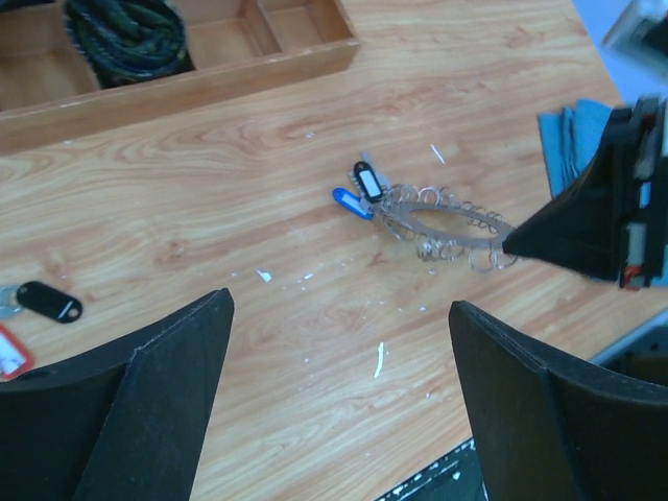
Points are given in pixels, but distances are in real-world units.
line length the point at (468, 182) to the point at (41, 17): 44 centimeters
spatial distance the point at (200, 196) to the point at (459, 448): 35 centimeters
the point at (41, 17) distance from lens: 33 centimeters
camera-to-point at (548, 92) distance: 58 centimeters
